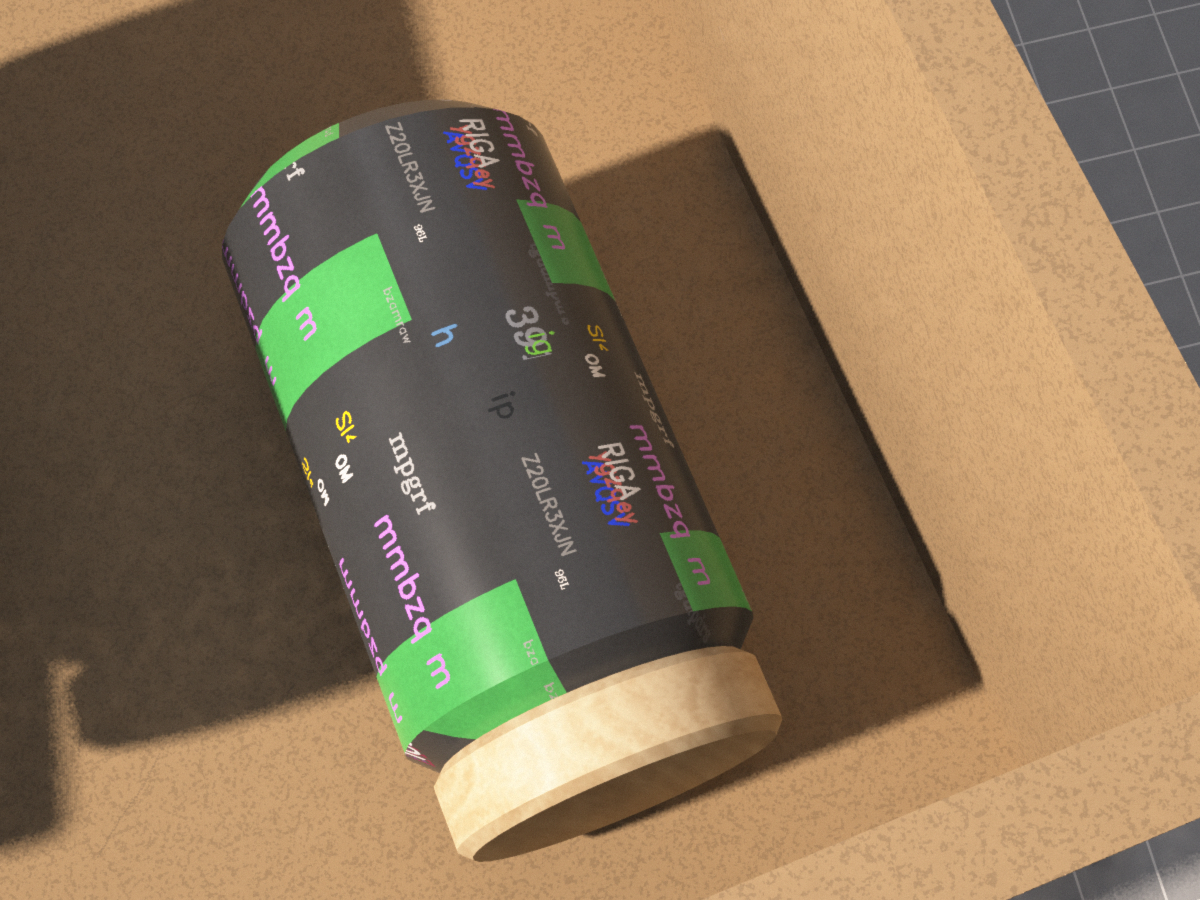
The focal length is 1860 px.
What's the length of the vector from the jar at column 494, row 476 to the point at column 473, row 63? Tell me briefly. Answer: About 129 mm.
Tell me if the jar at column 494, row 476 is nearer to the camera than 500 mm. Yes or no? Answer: Yes.
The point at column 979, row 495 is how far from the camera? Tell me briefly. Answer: The point at column 979, row 495 sits about 305 mm away.
